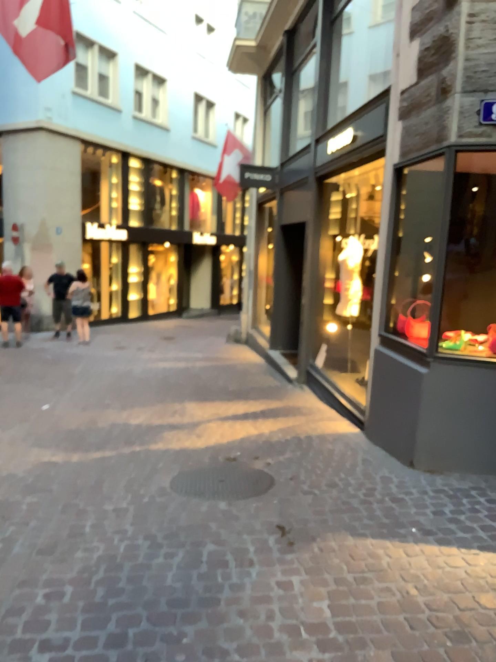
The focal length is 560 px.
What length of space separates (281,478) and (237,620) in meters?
1.65

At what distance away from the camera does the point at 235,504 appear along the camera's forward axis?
10.8 ft

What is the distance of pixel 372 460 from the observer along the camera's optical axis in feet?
13.6

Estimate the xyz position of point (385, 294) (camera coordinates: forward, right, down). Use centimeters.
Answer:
(494, 122, -26)

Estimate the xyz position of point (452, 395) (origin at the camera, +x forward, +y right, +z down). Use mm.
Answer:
(3914, 1436, 503)

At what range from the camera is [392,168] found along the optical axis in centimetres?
457

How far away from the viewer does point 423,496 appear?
3426 mm

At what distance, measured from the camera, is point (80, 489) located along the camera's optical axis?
353 cm

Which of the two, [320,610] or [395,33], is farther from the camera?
[395,33]

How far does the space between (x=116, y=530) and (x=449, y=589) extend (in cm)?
164

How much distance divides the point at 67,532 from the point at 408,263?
3424mm

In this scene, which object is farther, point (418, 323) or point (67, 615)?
point (418, 323)

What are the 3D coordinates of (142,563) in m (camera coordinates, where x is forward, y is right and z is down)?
(2.57, -0.48, 1.10)

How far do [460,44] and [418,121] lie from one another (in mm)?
694

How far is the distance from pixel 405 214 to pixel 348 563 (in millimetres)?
3140

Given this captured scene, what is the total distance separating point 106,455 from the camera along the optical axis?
13.9ft

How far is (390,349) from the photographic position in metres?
4.50

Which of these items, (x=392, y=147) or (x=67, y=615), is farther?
(x=392, y=147)

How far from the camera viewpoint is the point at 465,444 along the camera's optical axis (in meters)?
3.87

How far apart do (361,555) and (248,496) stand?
93 cm

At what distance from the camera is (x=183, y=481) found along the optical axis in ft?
12.1
